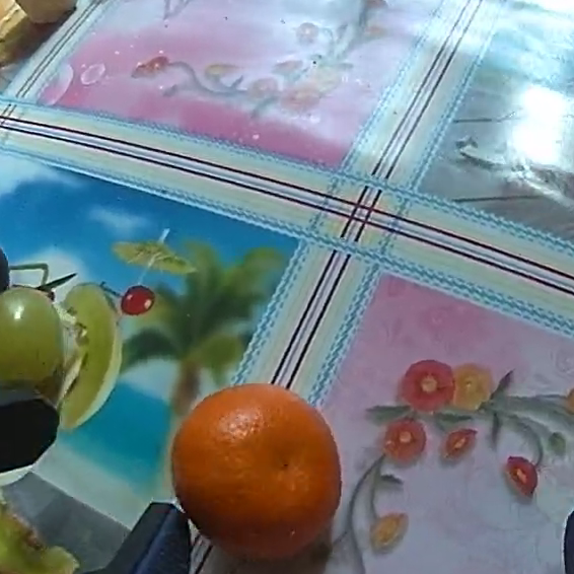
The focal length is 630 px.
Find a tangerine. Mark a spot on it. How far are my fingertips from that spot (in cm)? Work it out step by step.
Where the fingertips would meet: at (379, 525), depth ≈ 12.9 cm
Tangerine: at (255, 452), depth ≈ 11.2 cm
Forward = object depth − fingertip depth = 11.2 − 12.9 = -1.7 cm
Right of the fingertips ≈ -2.3 cm
Down from the fingertips ≈ -1.8 cm
Straight-line distance = √(forward² + right² + down²) = √((-1.7)² + (-2.3)² + (-1.8)²) = 3.4 cm
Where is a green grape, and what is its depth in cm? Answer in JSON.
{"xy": [17, 338], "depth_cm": 13.6}
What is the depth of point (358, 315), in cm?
14.9
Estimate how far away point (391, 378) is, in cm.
14.3
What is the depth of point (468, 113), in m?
0.167
